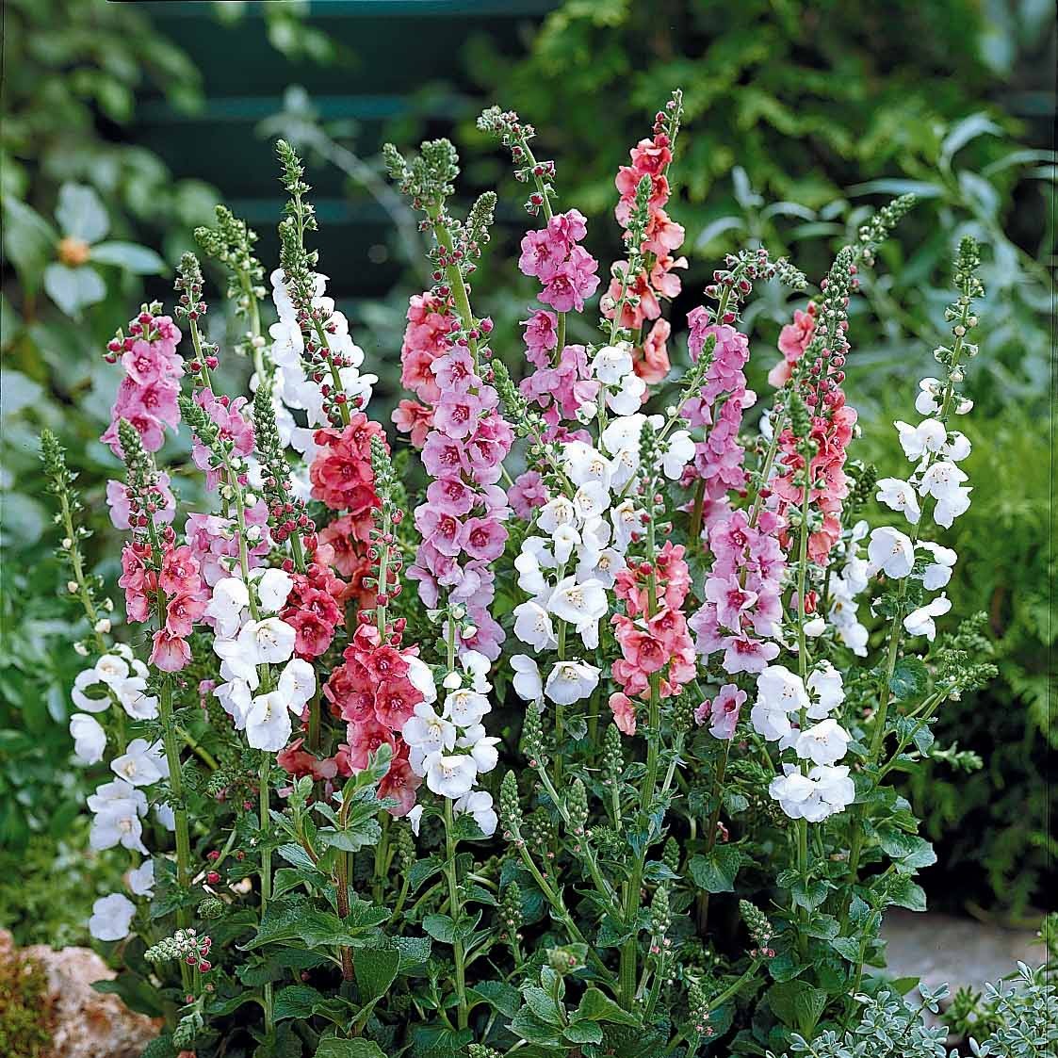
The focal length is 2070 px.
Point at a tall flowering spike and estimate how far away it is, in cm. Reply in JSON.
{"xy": [239, 272], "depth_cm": 110.1}
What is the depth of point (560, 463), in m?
1.092
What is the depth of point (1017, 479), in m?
1.598
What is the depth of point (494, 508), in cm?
109.8
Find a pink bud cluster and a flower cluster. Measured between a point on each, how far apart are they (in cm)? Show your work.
Pink bud cluster: at (464, 496), depth ≈ 108.4 cm
Flower cluster: at (146, 379), depth ≈ 110.1 cm
Offset across the image ≈ 18.0 cm
Depth offset = 110.1 - 108.4 = 1.7 cm
Distance = √(offset across the image² + depth offset²) = √(18.0² + 1.7²) = 18.1 cm
